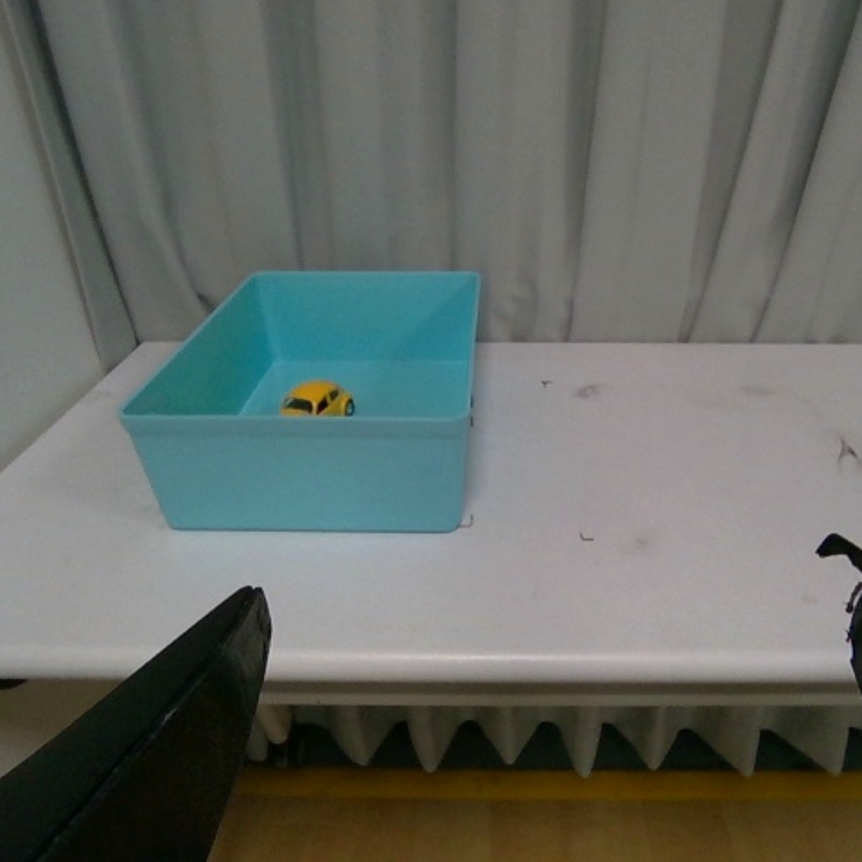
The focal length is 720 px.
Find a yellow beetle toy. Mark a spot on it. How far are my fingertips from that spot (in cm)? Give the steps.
Where the fingertips would meet: pixel (543, 592), depth ≈ 10.2 cm
Yellow beetle toy: pixel (320, 401), depth ≈ 61.7 cm
Ahead = object depth - fingertip depth = 61.7 - 10.2 = 51.5 cm
Right of the fingertips ≈ -14.6 cm
Down from the fingertips ≈ -5.6 cm
Distance = √(ahead² + right² + down²) = √(51.5² + (-14.6)² + (-5.6)²) = 53.8 cm
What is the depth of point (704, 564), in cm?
49.7
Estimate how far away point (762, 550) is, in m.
0.512
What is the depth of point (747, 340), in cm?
76.3
